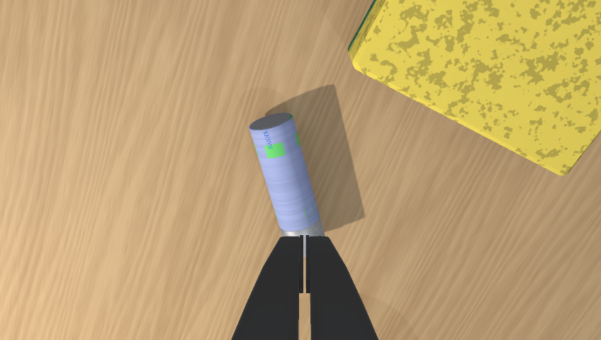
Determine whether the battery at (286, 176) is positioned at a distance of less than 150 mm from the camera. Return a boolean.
False
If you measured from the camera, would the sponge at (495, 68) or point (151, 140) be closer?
The sponge at (495, 68).
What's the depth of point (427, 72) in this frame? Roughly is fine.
221 mm.
